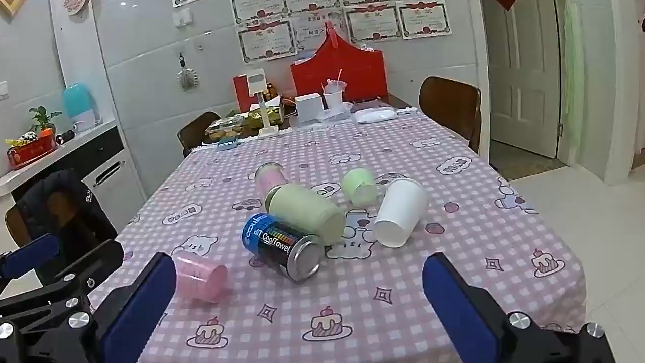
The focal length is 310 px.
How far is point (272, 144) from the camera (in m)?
0.986
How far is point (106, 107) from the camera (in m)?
1.556
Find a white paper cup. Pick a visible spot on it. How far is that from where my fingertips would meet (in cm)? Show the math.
Where the fingertips would meet: pixel (301, 253), depth: about 12.9 cm
White paper cup: pixel (404, 205), depth: about 41.5 cm
Forward = object depth - fingertip depth = 41.5 - 12.9 = 28.6 cm
Right of the fingertips: about 14.6 cm
Down from the fingertips: about 1.5 cm
Straight-line distance = sqrt(forward^2 + right^2 + down^2) = sqrt(28.6^2 + 14.6^2 + 1.5^2) = 32.1 cm
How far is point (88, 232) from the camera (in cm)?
109.7
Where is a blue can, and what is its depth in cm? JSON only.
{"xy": [295, 253], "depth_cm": 37.3}
